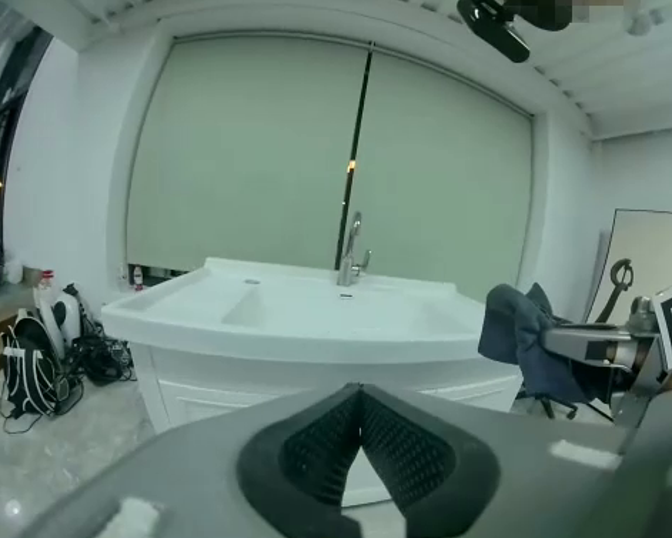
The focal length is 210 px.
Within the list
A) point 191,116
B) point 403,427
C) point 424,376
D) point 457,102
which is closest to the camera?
point 403,427

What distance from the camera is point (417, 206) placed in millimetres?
1453

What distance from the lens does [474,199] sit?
148.2 cm

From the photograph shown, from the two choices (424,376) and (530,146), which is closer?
(424,376)

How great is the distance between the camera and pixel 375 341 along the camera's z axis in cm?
32.7

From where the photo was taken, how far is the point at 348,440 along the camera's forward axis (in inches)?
3.45

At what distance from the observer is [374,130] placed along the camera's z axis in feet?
4.454

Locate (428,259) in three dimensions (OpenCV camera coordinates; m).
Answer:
(0.689, -0.080, 1.515)

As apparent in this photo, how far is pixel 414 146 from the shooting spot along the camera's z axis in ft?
4.566

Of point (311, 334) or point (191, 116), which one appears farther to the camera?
point (191, 116)

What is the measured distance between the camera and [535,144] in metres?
1.422

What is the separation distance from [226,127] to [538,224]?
2642 millimetres

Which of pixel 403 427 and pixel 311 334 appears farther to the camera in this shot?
pixel 311 334

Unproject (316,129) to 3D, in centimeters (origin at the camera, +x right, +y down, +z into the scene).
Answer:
(-14.7, -94.8, 132.8)

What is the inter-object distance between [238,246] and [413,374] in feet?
4.402

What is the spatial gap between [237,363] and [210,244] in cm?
129.3

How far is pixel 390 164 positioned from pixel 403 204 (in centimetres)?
29.6

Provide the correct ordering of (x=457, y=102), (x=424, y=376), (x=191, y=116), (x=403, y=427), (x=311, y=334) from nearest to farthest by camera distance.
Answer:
(x=403, y=427), (x=311, y=334), (x=424, y=376), (x=191, y=116), (x=457, y=102)

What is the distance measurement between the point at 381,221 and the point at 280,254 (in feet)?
2.373

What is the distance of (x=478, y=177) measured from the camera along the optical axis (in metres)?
1.460

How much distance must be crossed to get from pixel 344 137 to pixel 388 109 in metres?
0.415

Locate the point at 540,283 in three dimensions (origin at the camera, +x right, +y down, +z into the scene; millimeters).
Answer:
(1860, 110, 1481)

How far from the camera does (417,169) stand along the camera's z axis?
141.6 cm
